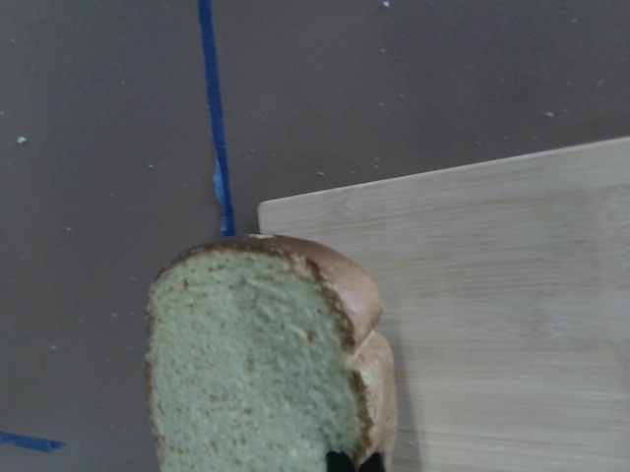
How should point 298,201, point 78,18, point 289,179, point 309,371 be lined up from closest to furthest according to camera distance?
point 309,371 < point 298,201 < point 289,179 < point 78,18

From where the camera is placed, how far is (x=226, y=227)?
0.896 ft

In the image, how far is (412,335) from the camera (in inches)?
8.17

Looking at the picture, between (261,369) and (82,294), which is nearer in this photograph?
(261,369)

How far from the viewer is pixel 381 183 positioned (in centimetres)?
21.3

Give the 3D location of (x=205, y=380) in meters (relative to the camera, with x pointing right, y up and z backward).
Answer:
(-0.041, -0.053, -0.167)

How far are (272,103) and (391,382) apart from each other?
0.550ft

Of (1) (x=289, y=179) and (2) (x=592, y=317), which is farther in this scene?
(1) (x=289, y=179)

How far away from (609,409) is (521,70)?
14.5 centimetres

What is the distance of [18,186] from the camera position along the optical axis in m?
0.362

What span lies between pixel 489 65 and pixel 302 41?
9.9 centimetres

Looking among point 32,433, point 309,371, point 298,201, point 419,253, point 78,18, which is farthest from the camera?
point 32,433

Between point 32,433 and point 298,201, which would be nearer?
point 298,201

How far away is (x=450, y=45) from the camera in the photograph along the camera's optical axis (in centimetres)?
21.3

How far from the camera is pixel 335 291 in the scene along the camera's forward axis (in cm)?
14.4

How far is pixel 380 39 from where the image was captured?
22.7 cm

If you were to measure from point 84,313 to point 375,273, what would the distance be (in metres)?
0.236

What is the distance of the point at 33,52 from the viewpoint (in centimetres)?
34.5

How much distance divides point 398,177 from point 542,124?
65mm

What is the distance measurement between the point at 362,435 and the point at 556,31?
181mm

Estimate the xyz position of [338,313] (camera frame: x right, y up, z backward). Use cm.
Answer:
(0.7, -2.5, -14.3)

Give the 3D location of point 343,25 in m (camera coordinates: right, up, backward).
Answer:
(0.014, 0.109, -0.236)

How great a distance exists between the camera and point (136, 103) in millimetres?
301
